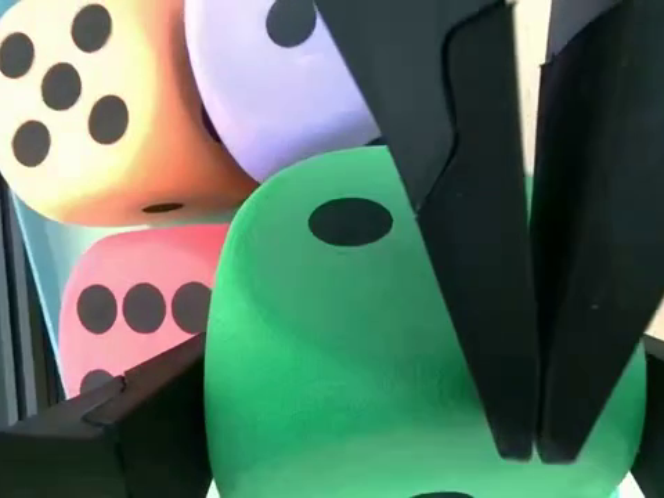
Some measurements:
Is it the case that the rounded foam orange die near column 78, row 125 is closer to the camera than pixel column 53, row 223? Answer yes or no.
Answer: yes
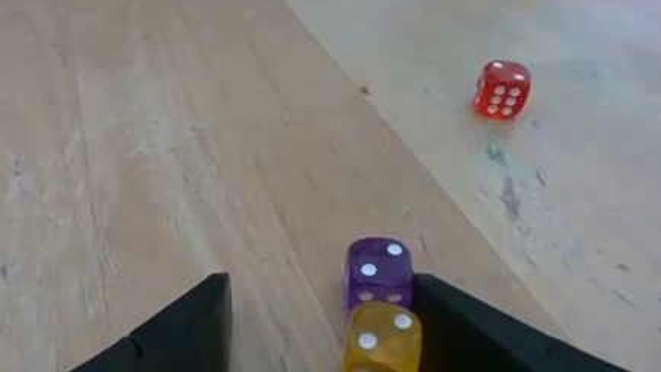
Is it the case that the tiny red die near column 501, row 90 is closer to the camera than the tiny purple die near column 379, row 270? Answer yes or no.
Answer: no
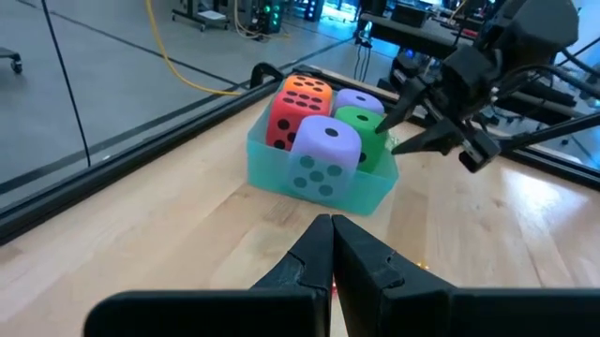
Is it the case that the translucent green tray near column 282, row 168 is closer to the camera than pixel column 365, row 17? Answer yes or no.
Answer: yes
